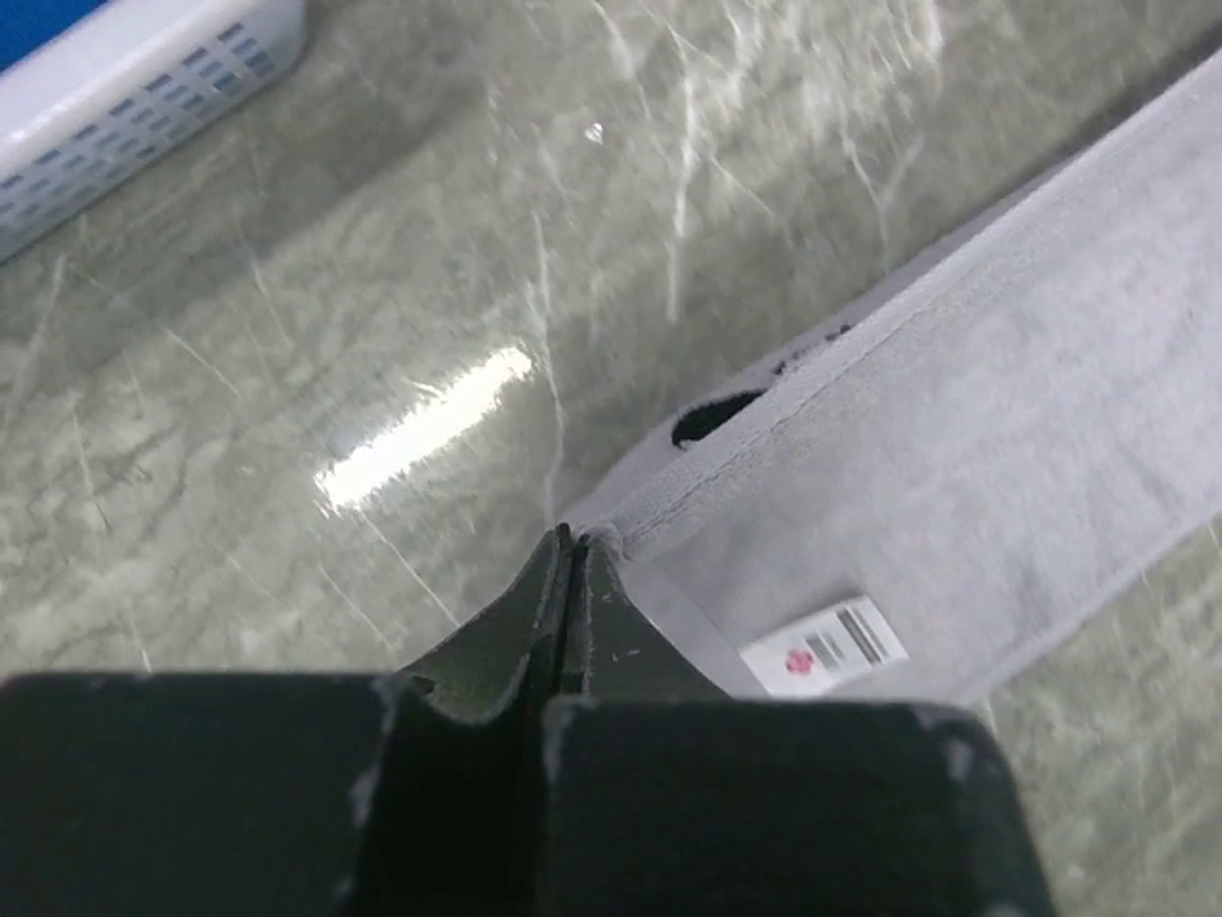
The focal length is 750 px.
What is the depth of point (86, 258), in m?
0.24
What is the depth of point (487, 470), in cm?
25.3
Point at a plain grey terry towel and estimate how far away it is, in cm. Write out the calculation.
Pixel: (978, 463)
Edge pixels: (891, 281), (1104, 598)
Span in the image = √((1104 - 891)² + (598 - 281)²) = 382 px
Real span ≈ 14.4 cm
Distance from the camera = focal length × real span / span in the image = 750 × 14.4 / 382 = 28.3 cm
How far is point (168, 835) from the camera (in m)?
0.03
